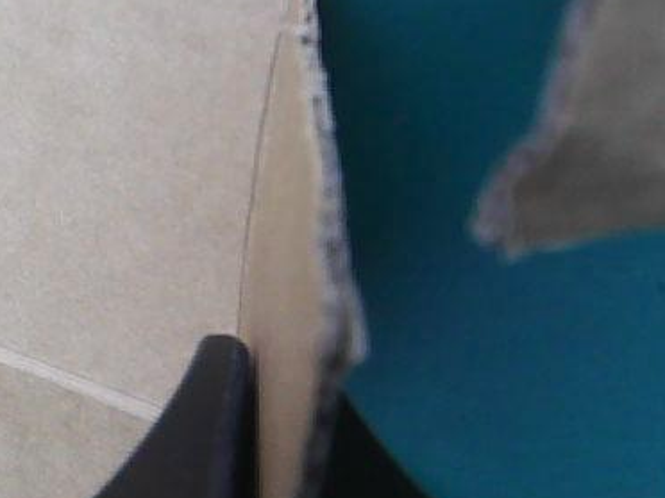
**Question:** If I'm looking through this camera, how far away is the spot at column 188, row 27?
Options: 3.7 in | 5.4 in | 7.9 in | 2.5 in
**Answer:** 5.4 in

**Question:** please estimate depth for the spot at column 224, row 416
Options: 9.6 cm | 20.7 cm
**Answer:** 9.6 cm

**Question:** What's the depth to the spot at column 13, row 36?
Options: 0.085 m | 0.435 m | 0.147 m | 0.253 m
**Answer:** 0.147 m

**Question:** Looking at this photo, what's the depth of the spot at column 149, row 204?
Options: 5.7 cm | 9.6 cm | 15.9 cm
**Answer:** 15.9 cm

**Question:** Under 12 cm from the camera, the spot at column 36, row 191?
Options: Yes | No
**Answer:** No

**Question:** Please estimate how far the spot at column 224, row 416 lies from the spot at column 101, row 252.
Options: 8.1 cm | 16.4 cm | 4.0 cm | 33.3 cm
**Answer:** 8.1 cm

